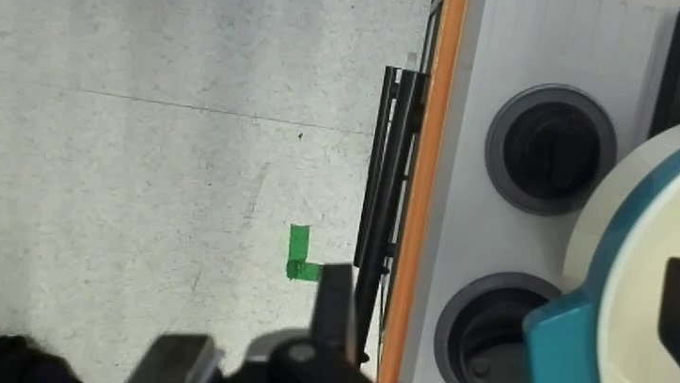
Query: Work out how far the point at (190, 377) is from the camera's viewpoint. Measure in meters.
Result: That's 0.102 m.
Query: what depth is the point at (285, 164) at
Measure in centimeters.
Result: It's roughly 90.6 cm from the lens.
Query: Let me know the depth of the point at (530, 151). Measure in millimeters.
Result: The depth is 256 mm.
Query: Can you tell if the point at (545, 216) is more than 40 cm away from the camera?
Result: Nope
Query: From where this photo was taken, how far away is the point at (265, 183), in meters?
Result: The point at (265, 183) sits about 0.914 m away.
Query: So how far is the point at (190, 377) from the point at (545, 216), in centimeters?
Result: The distance is about 19.0 cm.
